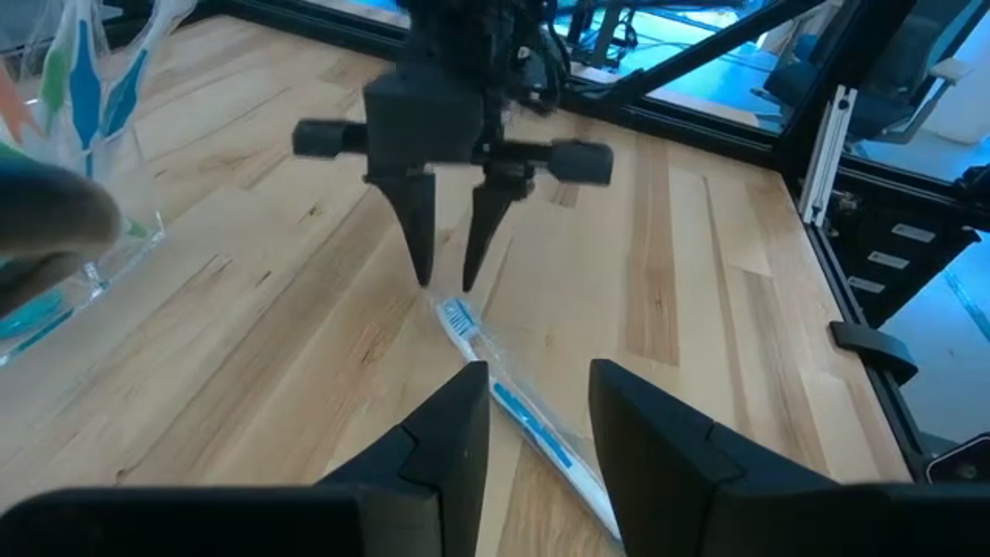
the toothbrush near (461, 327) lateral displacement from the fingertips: 3.3 cm to the left
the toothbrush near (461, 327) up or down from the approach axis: down
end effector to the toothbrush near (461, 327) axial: 18.5 cm
